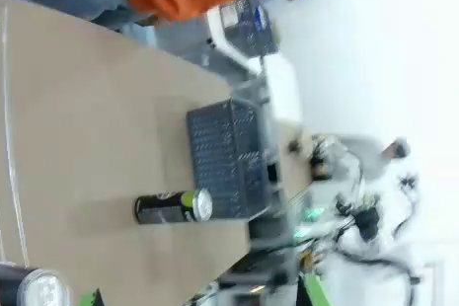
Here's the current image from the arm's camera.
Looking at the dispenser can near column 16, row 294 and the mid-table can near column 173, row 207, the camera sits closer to the dispenser can.
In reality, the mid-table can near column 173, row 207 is 5.2 centimeters wide.
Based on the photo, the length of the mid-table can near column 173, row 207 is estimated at 15.0 centimeters.
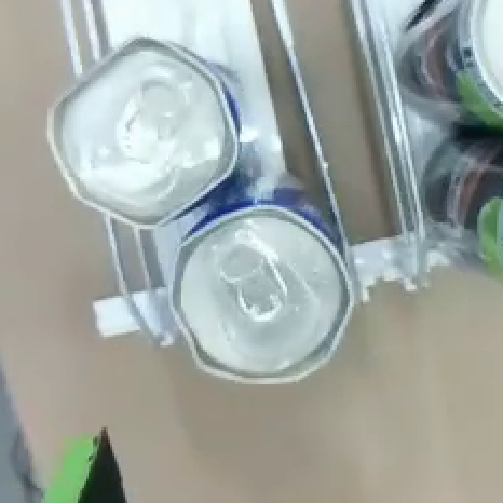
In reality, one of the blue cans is 4.8 centimeters wide.
